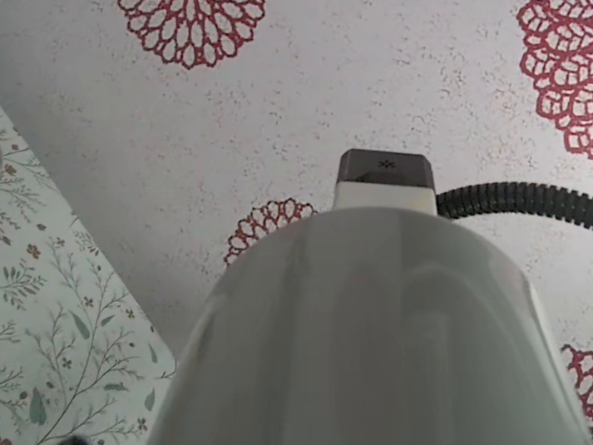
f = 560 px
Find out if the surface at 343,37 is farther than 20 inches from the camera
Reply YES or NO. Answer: YES.
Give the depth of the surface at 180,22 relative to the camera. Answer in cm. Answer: Roughly 74.1 centimetres.
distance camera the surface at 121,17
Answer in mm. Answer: Roughly 754 millimetres.
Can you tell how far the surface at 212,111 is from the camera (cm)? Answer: Roughly 75.9 centimetres.
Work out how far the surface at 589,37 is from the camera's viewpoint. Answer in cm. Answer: Roughly 64.2 centimetres.
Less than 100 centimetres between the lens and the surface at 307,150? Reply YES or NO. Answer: YES.
